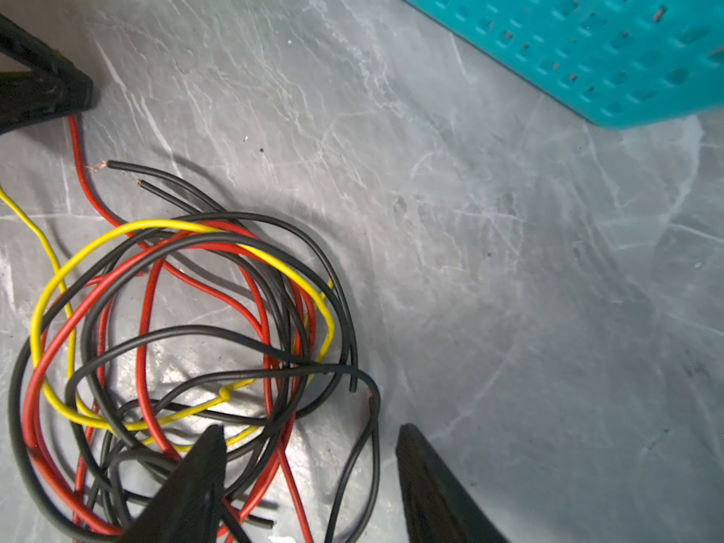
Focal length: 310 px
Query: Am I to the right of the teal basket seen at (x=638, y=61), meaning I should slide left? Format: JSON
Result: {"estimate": false}
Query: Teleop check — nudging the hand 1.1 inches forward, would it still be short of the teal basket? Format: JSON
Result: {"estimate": true}
